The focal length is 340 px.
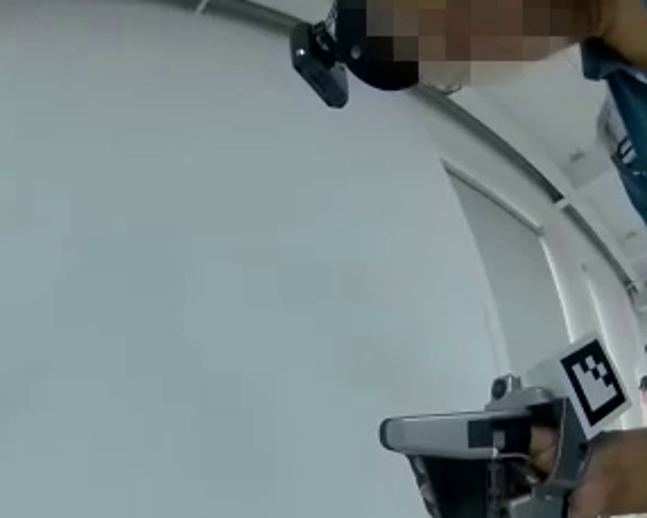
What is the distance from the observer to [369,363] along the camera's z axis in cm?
71.8

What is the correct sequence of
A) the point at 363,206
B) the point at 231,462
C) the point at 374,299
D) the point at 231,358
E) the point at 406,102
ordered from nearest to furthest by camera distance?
the point at 231,462, the point at 231,358, the point at 374,299, the point at 363,206, the point at 406,102

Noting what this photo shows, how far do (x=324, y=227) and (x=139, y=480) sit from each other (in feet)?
2.18

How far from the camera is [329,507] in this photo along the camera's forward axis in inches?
19.83

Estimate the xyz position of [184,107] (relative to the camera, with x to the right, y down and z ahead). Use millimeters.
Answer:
(-311, -396, 827)

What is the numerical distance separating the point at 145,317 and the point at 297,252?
0.36m

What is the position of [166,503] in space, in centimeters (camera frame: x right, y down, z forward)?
(-19.7, 33.6, 35.5)

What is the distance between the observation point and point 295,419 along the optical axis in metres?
0.55

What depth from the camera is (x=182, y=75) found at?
35.57 inches

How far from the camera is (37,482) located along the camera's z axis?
26.4 cm

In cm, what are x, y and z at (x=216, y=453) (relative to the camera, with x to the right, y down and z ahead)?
(-14.5, 28.8, 43.9)

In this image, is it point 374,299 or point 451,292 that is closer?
point 374,299

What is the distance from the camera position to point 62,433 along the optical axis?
1.052 feet

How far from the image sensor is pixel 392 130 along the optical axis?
1.39 m

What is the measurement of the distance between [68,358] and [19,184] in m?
0.37

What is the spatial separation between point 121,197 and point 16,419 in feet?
1.46

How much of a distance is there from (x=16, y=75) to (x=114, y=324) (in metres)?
0.73

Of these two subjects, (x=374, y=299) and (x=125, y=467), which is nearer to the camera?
(x=125, y=467)

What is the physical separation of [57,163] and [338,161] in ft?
2.36

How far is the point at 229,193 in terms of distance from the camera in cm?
73.8

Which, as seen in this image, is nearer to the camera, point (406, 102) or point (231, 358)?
point (231, 358)

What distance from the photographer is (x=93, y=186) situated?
566 millimetres

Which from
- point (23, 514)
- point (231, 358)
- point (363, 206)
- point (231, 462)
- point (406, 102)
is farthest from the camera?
point (406, 102)
